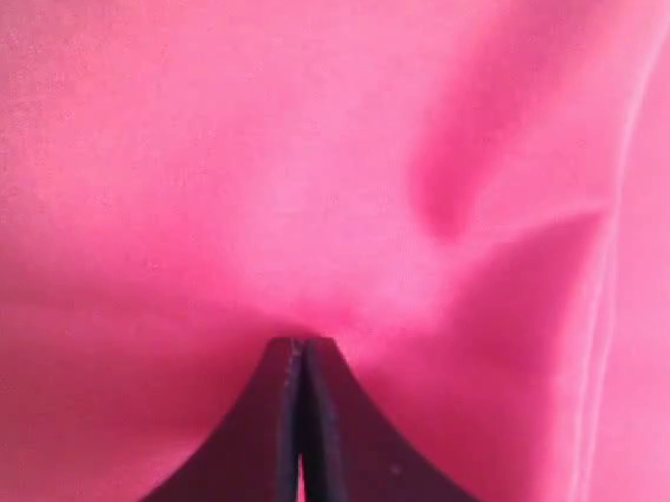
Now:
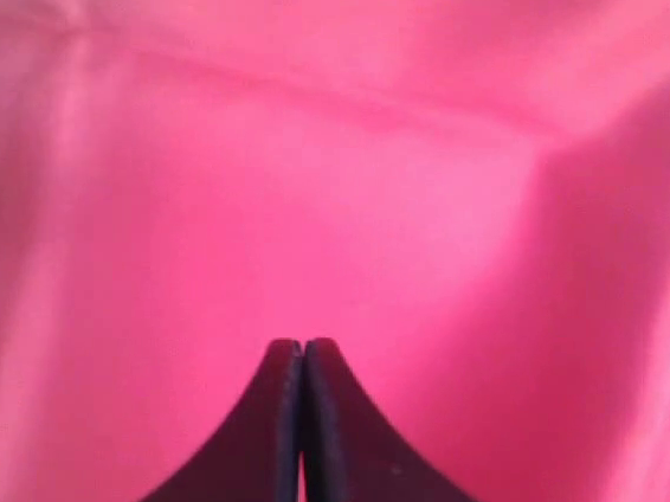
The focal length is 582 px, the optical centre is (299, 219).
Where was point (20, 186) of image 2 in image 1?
out of view
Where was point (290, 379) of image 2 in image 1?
on the gripper
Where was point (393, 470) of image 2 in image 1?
on the gripper
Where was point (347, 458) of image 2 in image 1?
on the gripper
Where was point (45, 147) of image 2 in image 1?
out of view
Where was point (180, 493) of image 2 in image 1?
on the gripper
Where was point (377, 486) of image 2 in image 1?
on the gripper
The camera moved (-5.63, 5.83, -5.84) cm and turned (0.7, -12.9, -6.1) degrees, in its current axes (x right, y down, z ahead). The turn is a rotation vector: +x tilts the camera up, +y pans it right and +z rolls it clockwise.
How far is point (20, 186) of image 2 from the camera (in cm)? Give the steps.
In image 1: out of view, so can't triangulate
Depth ~ 21.6 cm
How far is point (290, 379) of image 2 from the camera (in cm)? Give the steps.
In image 1: it moves with the camera, so can't triangulate
Depth ~ 9.7 cm
